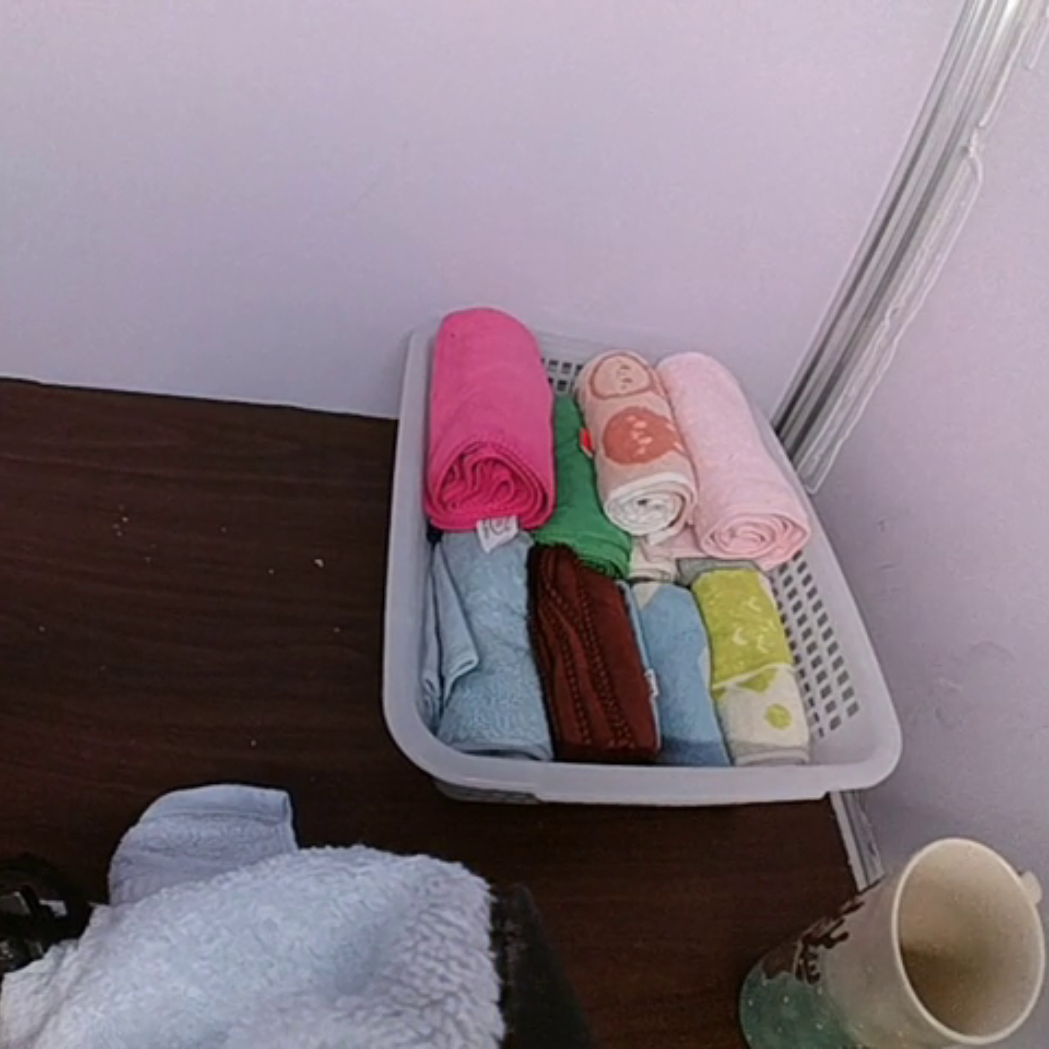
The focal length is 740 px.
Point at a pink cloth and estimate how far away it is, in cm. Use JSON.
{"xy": [492, 398], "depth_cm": 41.0}
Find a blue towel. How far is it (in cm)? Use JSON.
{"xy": [672, 628], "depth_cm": 40.7}
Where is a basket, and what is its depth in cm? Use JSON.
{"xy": [857, 741], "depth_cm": 34.1}
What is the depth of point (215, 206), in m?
0.459
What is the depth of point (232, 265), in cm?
49.2
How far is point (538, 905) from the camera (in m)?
0.340
